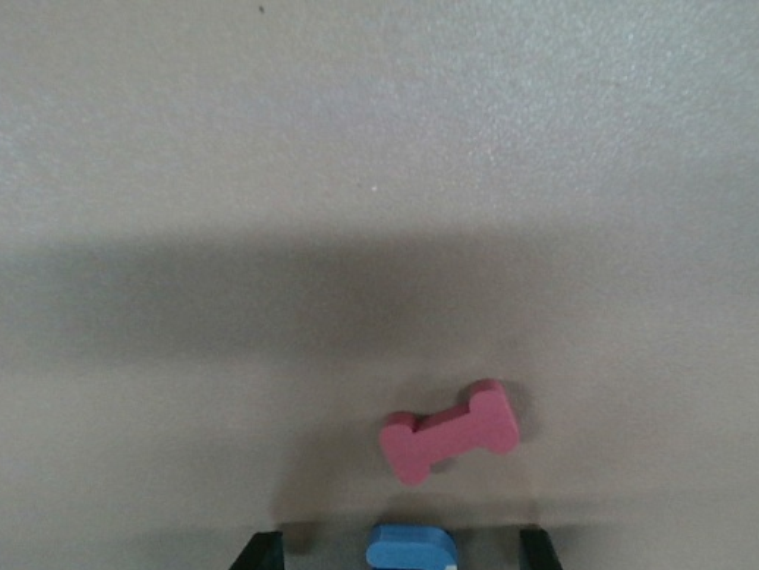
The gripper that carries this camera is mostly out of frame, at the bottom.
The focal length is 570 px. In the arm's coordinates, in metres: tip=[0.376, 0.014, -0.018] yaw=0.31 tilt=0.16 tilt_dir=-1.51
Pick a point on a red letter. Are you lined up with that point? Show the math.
Red letter: at (450, 432)
Going straight down, the gripper lands at: (400, 560)
Error right in the picture ≈ 0.015 m
Error up in the picture ≈ 0.047 m
Picture right, in the arm's axes = (cos(yaw), sin(yaw)) = (cos(0.31), sin(0.31)) = (0.952, 0.305)
Picture up, in the arm's axes = (-sin(yaw), cos(yaw)) = (-0.305, 0.952)
Move = error right * picture right + error up * picture up = 0.015 * (0.952, 0.305) + 0.047 * (-0.305, 0.952) = (0.000, 0.049) m
New position = tip + move = (0.376, 0.014) + (0.000, 0.049) = (0.376, 0.063) m
Length of the move = sqrt(0.000^2 + 0.049^2) = 0.049 m
Lined up (within 0.02 m)? 0.049 >= 0.02, so no
